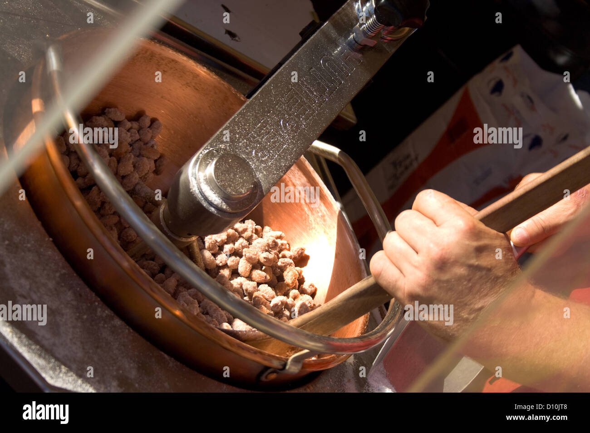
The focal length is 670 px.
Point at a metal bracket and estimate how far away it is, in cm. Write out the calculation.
Location: (288, 367)
Endpoints: (258, 380), (318, 352)
Size in pixels = √((318 − 258)² + (380 − 352)²) = 66 px
Real size ≈ 6.9 cm
Depth = focal length × real size ÷ size in pixels = 670 × 6.9 ÷ 66 = 70.0 cm
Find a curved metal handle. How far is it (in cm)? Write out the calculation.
Location: (187, 263)
Endpoints: (45, 62), (354, 352)
Size in pixels = √((354 − 45)² + (352 − 62)²) = 424 px
Real size ≈ 37.9 cm
Depth = focal length × real size ÷ size in pixels = 670 × 37.9 ÷ 424 = 59.9 cm
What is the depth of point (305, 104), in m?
0.83
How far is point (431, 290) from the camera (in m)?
0.70
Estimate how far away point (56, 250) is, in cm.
66.8
